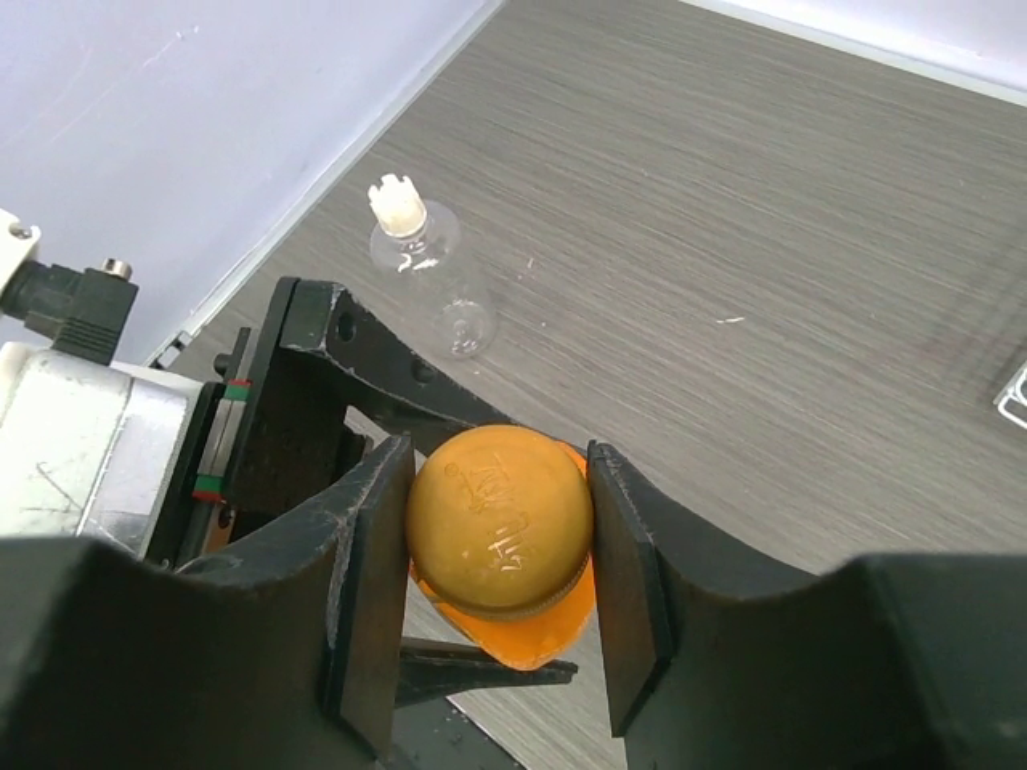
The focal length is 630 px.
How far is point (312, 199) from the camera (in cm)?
67.4
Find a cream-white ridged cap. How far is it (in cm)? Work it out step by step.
Location: (401, 212)
Endpoints: (383, 176), (412, 234)
Span in the image = √((412 - 383)² + (234 - 176)²) = 65 px
Actual span ≈ 4.0 cm
Distance = focal length × actual span / span in the image = 630 × 4.0 / 65 = 38.8 cm
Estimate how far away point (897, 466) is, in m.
0.461
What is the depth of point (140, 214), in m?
0.594
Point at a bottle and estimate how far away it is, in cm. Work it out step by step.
Location: (434, 273)
Endpoints: (390, 282), (464, 250)
Span in the image = √((464 - 390)² + (282 - 250)²) = 81 px
Actual span ≈ 5.8 cm
Distance = focal length × actual span / span in the image = 630 × 5.8 / 81 = 45.1 cm
